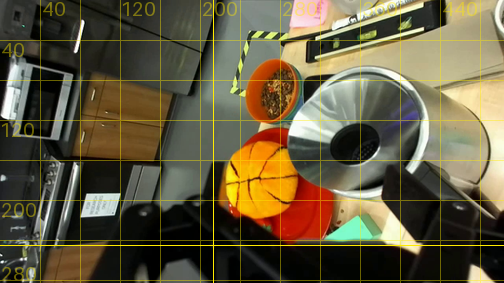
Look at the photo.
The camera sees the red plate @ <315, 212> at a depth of 1.7 feet.
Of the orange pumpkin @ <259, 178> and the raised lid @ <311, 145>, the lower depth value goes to the raised lid.
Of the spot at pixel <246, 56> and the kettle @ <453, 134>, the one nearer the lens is the kettle @ <453, 134>.
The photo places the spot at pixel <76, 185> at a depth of 7.3 feet.
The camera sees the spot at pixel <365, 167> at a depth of 0.8 feet.
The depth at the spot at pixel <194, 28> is 7.8 feet.
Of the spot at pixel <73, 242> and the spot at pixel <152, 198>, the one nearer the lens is the spot at pixel <73, 242>.
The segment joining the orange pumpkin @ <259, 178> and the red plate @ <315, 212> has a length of 0.4 feet.
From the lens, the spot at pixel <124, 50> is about 6.9 feet away.
